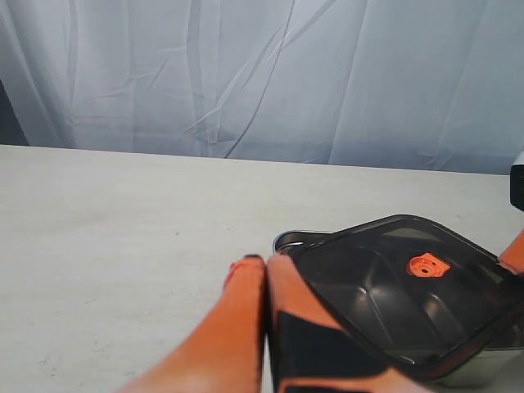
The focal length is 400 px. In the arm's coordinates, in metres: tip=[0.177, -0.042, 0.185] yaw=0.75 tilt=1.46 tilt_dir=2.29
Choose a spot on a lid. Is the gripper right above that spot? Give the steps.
Lid: pixel (401, 303)
Going straight down, the gripper lands: below the image
Gap right in the image ≈ 0.178 m
Gap up in the image ≈ 0.206 m
Image right, in the arm's axes = (cos(yaw), sin(yaw)) = (cos(0.75), sin(0.75)) = (0.732, 0.682)
Image up, in the arm's axes = (-sin(yaw), cos(yaw)) = (-0.682, 0.732)
Move = gap right × image right + gap up × image up = 0.178 × (0.732, 0.682) + 0.206 × (-0.682, 0.732) = (-0.010, 0.272) m
Target = tip + move = (0.177, -0.042) + (-0.010, 0.272) = (0.167, 0.230) m
Distance to move = √((-0.010)² + 0.272²) = 0.272 m
Lined up (within 0.02 m)? 0.272 ≥ 0.02, so no
